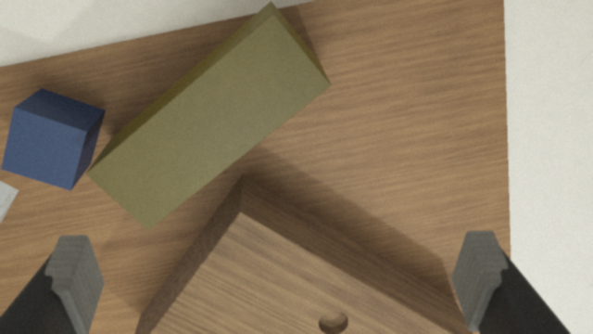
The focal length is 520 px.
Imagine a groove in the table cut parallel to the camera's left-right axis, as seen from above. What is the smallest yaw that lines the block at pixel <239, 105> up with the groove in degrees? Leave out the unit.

39

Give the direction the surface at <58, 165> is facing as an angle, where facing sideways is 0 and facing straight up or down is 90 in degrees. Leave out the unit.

90

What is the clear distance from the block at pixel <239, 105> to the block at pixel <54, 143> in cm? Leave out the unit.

0.7

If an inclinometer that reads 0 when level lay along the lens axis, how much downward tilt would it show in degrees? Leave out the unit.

66

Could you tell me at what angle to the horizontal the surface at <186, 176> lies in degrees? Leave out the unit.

0

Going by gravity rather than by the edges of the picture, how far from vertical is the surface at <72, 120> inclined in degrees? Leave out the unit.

0

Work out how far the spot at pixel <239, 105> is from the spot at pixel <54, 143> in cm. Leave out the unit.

9.4

